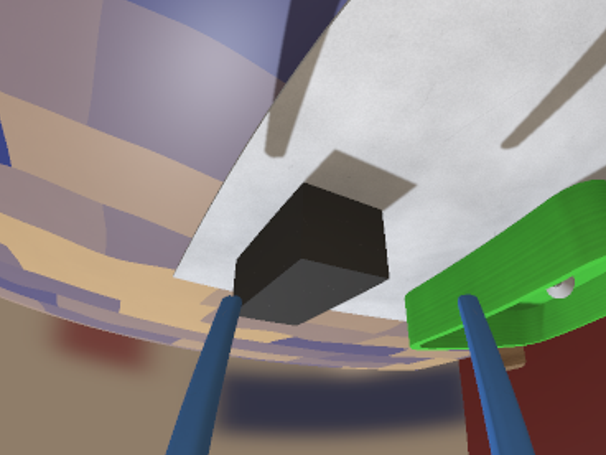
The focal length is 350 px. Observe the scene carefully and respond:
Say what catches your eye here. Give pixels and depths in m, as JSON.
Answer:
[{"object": "bulb", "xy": [562, 289], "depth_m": 0.195}, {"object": "tray", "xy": [544, 261], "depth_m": 0.140}, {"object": "block", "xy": [312, 257], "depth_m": 0.125}]

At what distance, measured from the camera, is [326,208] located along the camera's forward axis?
0.140m

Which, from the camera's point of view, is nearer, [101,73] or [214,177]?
[101,73]

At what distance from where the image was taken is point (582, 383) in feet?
1.627

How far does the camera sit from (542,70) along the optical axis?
0.276ft

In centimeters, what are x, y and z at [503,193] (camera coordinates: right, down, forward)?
(9.0, -1.5, 14.1)

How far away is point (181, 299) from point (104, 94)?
207 mm

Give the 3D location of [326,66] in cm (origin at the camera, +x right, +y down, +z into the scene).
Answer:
(0.6, -4.6, 9.3)

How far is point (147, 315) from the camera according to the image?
0.335m

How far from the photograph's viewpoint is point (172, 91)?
0.104m

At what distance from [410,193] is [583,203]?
0.085 metres

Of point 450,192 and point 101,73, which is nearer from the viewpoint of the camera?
point 101,73

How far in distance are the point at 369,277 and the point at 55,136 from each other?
0.143 m

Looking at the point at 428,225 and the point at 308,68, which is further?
the point at 428,225

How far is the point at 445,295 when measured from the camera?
0.682 feet

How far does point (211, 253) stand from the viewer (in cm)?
19.8

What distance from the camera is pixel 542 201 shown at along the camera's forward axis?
14.5 cm

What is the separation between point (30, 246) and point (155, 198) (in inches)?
5.83
